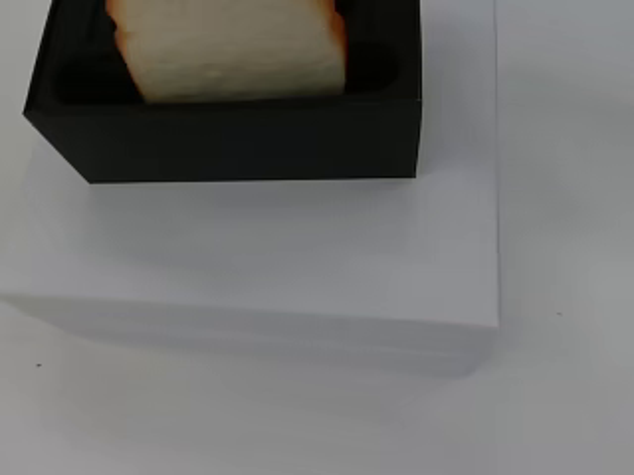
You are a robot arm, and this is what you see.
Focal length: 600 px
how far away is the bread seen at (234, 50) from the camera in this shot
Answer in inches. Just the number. 11
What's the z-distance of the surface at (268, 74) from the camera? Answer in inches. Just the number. 11
